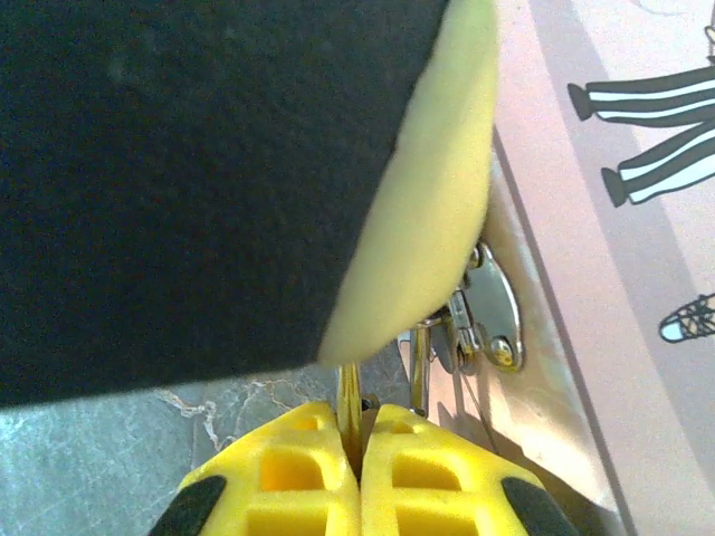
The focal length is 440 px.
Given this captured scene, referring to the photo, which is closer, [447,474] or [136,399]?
[447,474]

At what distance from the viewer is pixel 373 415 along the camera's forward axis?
8.6cm

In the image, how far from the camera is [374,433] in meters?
0.08

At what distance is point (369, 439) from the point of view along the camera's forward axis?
0.07 m

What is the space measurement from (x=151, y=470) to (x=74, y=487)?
0.02 meters

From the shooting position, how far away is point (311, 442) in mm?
74

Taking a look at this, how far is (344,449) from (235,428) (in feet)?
0.23

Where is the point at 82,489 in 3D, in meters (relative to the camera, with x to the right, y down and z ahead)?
(-0.078, 0.062, 0.120)

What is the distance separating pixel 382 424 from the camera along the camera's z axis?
0.08 metres

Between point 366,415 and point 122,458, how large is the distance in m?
0.08

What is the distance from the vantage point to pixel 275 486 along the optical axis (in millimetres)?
72

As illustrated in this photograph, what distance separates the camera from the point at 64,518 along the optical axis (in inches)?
4.64

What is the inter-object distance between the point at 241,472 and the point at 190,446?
7.3cm

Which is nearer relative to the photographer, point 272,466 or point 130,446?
point 272,466

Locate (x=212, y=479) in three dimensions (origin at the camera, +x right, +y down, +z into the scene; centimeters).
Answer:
(-2.2, 3.1, 6.3)

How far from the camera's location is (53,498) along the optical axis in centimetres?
11.8

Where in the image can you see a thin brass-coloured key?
[348,388]
